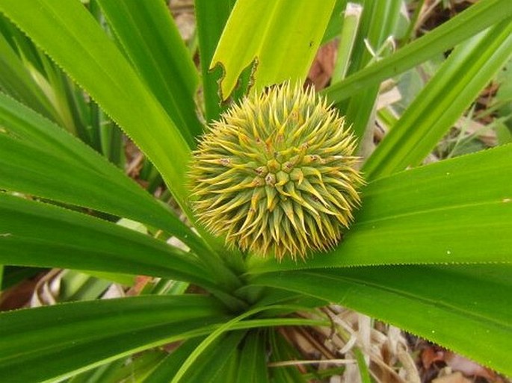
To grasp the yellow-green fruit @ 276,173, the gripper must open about 7.2 centimetres.
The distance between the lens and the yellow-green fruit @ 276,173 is 40.1 centimetres.
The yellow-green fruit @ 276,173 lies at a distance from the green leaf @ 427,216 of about 6.8 centimetres.
